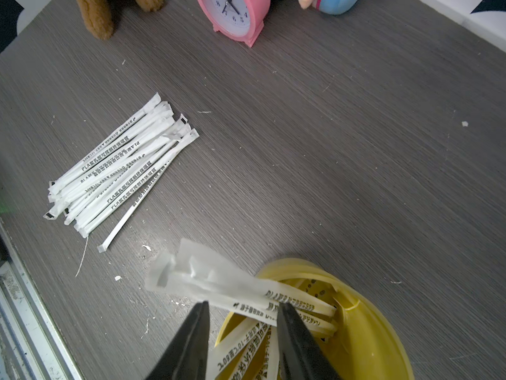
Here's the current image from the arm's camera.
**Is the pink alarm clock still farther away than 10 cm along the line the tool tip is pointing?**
yes

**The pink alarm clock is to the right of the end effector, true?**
no

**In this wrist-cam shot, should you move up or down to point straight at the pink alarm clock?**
up

